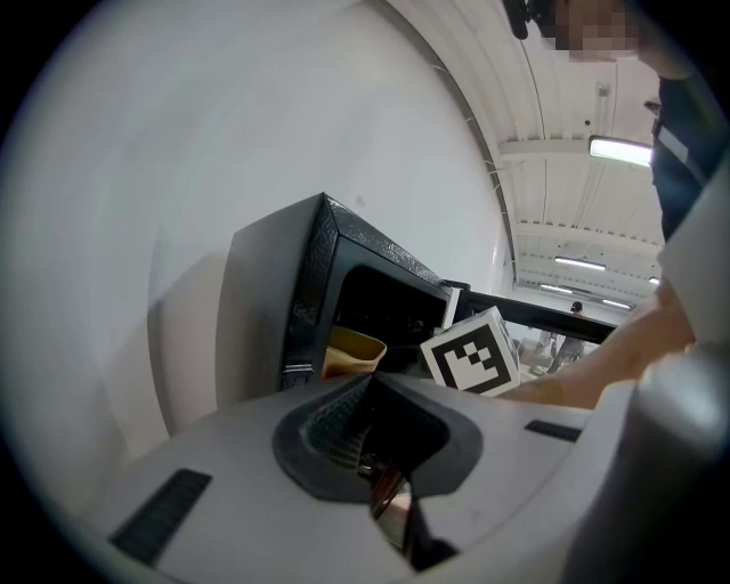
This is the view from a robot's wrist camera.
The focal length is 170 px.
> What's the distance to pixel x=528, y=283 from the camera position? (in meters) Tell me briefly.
From the lens, pixel x=528, y=283 is about 4.164 m away.
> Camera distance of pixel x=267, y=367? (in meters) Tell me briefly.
From where the picture was taken, pixel x=267, y=367 is about 0.108 m away.
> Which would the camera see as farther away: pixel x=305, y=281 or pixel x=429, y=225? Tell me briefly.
Comparing pixel x=429, y=225 and pixel x=305, y=281, the more distant object is pixel x=429, y=225.
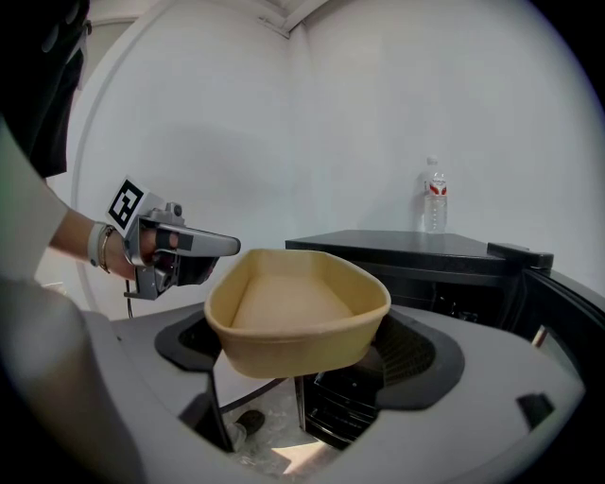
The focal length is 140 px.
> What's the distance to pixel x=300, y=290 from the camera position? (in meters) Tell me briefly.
From the lens, pixel x=300, y=290 is about 0.155 m away.
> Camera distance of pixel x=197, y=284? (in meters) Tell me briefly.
From where the picture was taken, pixel x=197, y=284 is about 0.193 m away.
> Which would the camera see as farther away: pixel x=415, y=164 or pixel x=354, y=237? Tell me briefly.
Comparing pixel x=354, y=237 and pixel x=415, y=164, the more distant object is pixel x=415, y=164.
